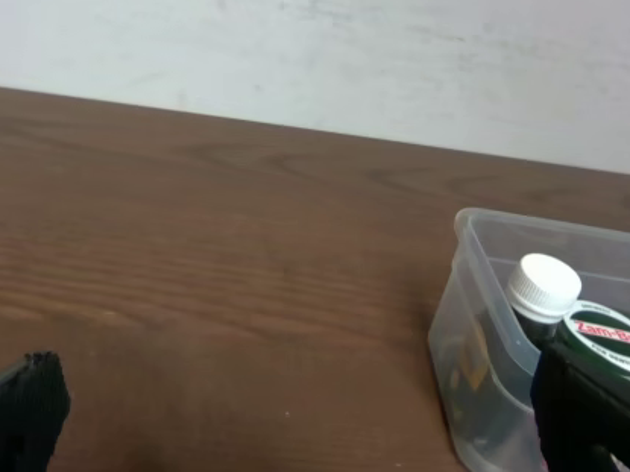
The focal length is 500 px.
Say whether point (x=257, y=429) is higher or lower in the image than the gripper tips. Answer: Lower
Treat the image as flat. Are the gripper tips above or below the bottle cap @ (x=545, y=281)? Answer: Below
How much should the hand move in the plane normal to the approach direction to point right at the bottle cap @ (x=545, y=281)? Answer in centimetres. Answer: Right by 12.2 cm, down by 6.4 cm
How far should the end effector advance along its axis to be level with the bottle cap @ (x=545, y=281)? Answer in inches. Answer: 4.7 in
